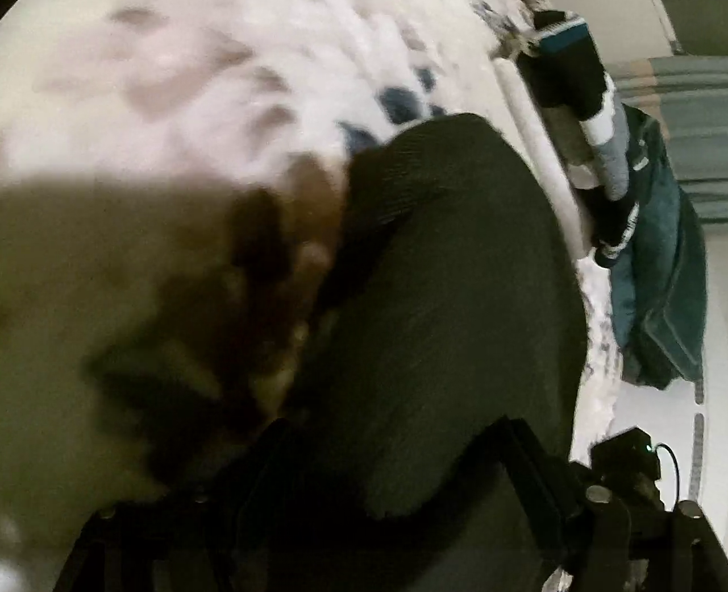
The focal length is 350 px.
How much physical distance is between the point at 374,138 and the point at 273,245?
6.5cm

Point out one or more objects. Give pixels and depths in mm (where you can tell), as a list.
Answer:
- dark garment (450,297)
- teal towel (661,285): 647 mm
- white patterned bedspread (195,58)

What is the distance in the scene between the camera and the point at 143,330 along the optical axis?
6.6 centimetres

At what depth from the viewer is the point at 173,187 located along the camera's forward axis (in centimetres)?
7.2

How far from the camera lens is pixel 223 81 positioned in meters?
0.080

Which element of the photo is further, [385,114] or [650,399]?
[650,399]

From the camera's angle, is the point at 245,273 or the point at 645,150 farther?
the point at 645,150

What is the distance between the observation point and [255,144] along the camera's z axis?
0.089m

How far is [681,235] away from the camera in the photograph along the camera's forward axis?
67.2 cm

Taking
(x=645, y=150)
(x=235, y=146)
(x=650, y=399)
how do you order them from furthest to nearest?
1. (x=650, y=399)
2. (x=645, y=150)
3. (x=235, y=146)

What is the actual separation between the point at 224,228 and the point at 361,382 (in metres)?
0.054

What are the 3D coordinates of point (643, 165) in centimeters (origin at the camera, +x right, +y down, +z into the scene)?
(57.1, -30.0, 52.5)

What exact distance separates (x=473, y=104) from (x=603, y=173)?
6.81 inches

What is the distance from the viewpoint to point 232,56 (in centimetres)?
8.1

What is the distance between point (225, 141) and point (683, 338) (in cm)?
111.4

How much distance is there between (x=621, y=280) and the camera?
0.652 meters

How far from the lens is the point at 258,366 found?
8.8 cm

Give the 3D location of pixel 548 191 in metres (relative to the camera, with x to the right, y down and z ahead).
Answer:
(0.193, -0.117, 0.327)
